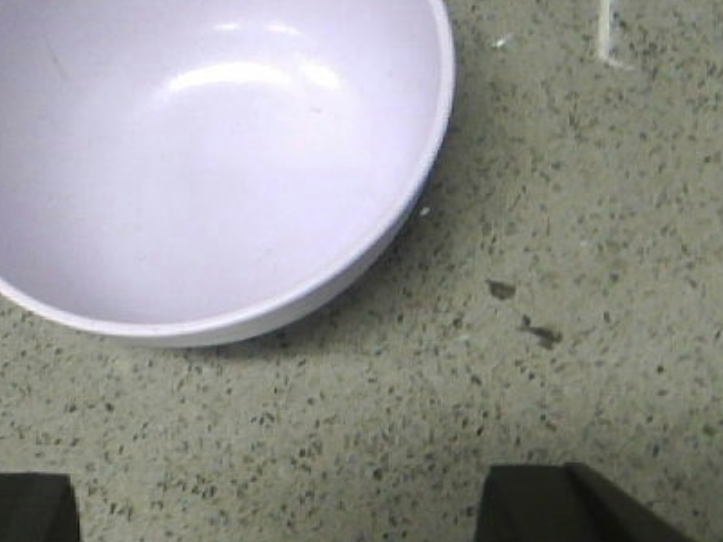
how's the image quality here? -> A bit soft and grainy
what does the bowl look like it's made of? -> Glossy plastic or melamine, by the look
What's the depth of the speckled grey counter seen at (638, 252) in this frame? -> Its depth is about 25.5 cm.
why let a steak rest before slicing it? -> Resting helps it hold on to more of its juices when you cut it.
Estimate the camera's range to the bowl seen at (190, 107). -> It's 27.1 cm away.
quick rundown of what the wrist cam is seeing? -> A pale, whitish-lavender bowl sits at the upper left on a grey speckled surface, and it looks empty. Two dark gripper parts poke in along the bottom edge. The rest of the surface is mostly clear apart from a few small marks and pale bits.
